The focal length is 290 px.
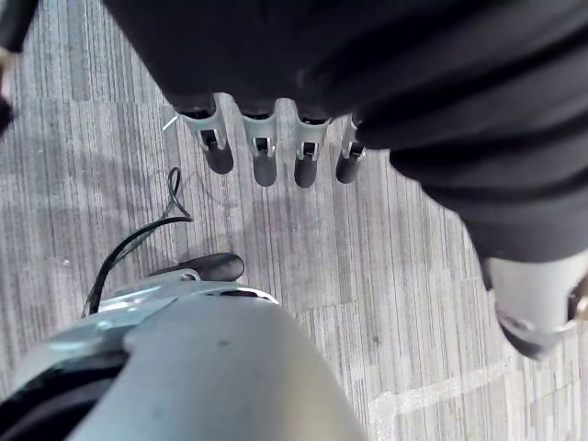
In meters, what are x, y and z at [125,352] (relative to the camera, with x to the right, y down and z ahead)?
(-0.074, 0.049, 0.122)

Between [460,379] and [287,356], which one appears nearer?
[287,356]

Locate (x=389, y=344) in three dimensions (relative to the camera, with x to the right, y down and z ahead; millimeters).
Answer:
(237, 282, 763)

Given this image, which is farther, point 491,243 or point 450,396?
point 450,396

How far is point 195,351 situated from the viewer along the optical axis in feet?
0.37

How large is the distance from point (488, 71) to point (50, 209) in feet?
2.13

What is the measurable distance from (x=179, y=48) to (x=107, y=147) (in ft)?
1.84

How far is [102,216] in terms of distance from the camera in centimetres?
52.2

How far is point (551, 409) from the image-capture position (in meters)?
1.06

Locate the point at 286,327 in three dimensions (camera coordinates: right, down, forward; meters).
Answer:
(-0.007, 0.048, 0.153)

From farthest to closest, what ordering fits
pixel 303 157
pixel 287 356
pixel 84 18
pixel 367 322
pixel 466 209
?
pixel 367 322, pixel 84 18, pixel 303 157, pixel 287 356, pixel 466 209

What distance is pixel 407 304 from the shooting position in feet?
2.56

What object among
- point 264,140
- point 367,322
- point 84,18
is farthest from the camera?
point 367,322

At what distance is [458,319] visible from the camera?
0.86 meters

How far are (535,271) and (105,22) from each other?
0.71 meters

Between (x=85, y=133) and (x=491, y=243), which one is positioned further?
(x=85, y=133)

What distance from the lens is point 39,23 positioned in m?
0.47

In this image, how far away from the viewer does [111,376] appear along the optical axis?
0.12 metres

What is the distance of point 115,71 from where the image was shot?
1.692ft

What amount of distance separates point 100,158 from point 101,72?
0.15m

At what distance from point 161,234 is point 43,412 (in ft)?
1.59

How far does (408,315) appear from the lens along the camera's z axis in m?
0.78

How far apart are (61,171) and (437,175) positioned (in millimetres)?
630
